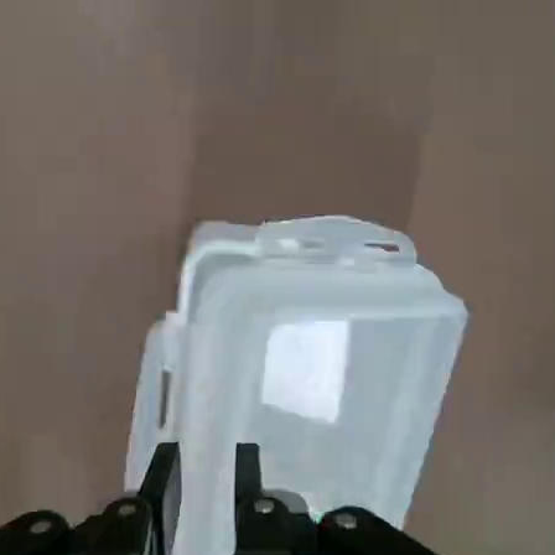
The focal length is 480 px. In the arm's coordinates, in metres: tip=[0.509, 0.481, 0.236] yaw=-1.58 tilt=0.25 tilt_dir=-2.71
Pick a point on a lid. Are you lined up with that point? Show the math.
Lid: pixel (307, 346)
Going straight down, the gripper lands at: (201, 351)
Offset right in the picture ≈ 0.086 m
Offset up in the picture ≈ -0.060 m
Picture right, in the arm's axes = (cos(yaw), sin(yaw)) = (cos(-1.58), sin(-1.58)) = (-0.009, -1.000)
Picture up, in the arm's axes = (-sin(yaw), cos(yaw)) = (1.000, -0.009)
Move = offset right × picture right + offset up × picture up = 0.086 × (-0.009, -1.000) + (-0.060) × (1.000, -0.009) = (-0.061, -0.085) m
Goal = tip + move = (0.509, 0.481) + (-0.061, -0.085) = (0.448, 0.396) m
Distance to move = √((-0.061)² + (-0.085)²) = 0.105 m
Lined up (within 0.02 m)? 0.105 ≥ 0.02, so no
